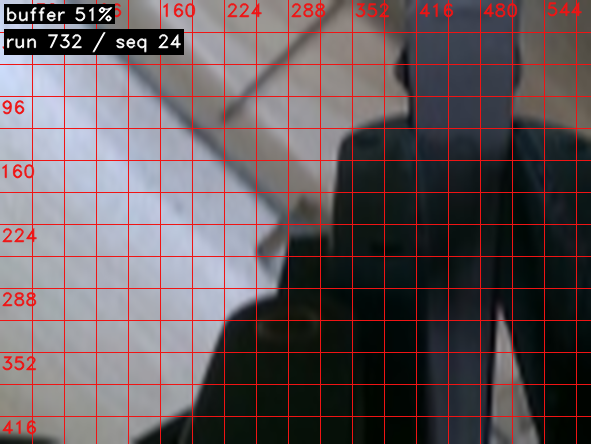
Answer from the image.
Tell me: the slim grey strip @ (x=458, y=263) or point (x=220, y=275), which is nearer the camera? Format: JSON {"result": "slim grey strip @ (x=458, y=263)"}
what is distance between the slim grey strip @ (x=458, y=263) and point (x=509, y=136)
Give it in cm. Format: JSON {"result_cm": 1.5}
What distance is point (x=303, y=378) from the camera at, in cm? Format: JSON {"result_cm": 6.6}
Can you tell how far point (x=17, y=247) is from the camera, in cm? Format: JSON {"result_cm": 24.1}
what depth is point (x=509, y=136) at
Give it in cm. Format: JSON {"result_cm": 9.4}
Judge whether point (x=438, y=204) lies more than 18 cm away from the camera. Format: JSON {"result": false}
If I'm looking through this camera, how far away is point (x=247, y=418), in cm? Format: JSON {"result_cm": 6.2}
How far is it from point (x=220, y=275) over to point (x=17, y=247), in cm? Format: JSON {"result_cm": 5.5}
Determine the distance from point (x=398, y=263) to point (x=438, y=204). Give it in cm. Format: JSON {"result_cm": 2.1}
